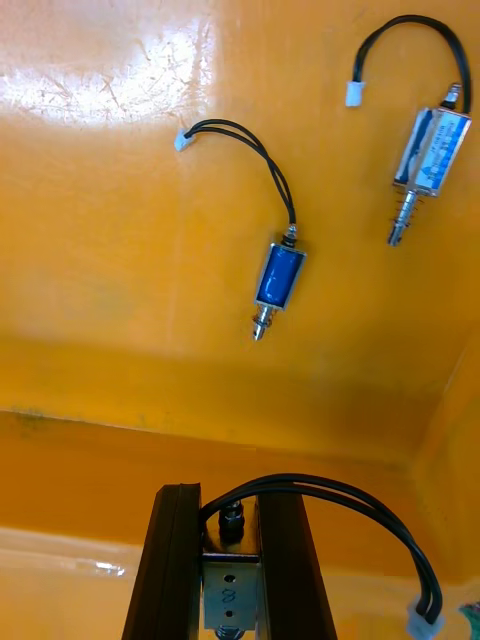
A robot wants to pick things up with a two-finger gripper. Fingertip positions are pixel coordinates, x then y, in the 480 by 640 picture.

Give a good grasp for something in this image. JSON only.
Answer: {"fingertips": [[235, 263], [314, 283]]}

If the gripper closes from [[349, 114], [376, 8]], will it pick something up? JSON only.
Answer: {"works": false, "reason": "slips"}

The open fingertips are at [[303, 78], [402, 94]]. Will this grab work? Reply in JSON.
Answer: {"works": true}

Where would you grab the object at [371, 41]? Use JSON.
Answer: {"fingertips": [[318, 51], [405, 77]]}

